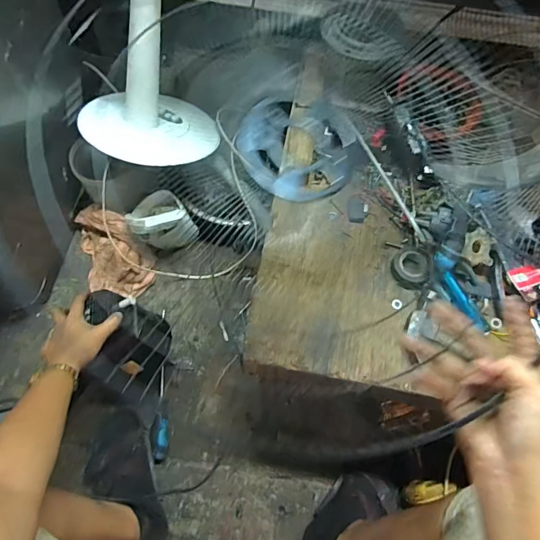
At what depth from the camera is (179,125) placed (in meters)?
0.877

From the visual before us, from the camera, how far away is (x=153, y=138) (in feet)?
2.807

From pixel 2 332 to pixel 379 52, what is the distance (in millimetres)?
910

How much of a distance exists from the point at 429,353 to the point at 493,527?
0.138 m

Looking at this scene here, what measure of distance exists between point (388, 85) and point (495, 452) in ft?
1.864

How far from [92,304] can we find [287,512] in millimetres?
526

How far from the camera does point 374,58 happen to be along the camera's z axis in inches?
26.22

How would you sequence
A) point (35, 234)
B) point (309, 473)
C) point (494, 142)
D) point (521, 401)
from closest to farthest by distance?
point (521, 401)
point (494, 142)
point (309, 473)
point (35, 234)

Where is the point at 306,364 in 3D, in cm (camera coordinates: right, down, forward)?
(5.0, 13.1, 57.4)

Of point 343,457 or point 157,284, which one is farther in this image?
point 157,284

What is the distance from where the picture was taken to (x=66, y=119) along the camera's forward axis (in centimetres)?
85.5

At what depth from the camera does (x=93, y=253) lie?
963 mm

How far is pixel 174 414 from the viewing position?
0.834 metres

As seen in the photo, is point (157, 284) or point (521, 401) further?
point (157, 284)

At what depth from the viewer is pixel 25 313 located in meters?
0.899

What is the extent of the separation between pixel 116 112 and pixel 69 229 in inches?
11.46

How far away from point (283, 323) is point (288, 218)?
16.9cm

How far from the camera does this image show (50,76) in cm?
79.0

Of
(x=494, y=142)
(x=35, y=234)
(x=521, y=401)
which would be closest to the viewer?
(x=521, y=401)

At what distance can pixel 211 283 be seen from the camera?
3.089ft

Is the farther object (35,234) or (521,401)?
(35,234)

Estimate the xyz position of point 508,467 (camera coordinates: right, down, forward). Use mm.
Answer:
(181, 150, 315)

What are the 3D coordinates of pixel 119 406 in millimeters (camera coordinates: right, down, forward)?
(-292, 266, 807)
